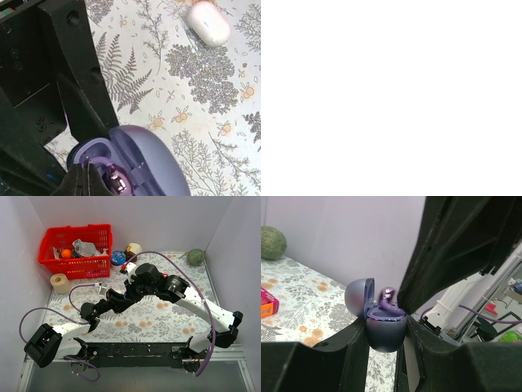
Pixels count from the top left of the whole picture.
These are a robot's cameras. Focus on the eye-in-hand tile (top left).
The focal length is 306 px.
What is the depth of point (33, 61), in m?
0.168
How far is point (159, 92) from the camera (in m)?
0.441
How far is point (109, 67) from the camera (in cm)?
45.5
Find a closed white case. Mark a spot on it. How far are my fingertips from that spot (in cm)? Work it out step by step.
Where the fingertips would meet: pixel (83, 169), depth ≈ 14.9 cm
Closed white case: pixel (208, 23), depth ≈ 41.2 cm
Forward = object depth - fingertip depth = 41.2 - 14.9 = 26.3 cm
Right of the fingertips ≈ 16.7 cm
Down from the fingertips ≈ -16.3 cm
Straight-line distance = √(forward² + right² + down²) = √(26.3² + 16.7² + (-16.3)²) = 35.2 cm
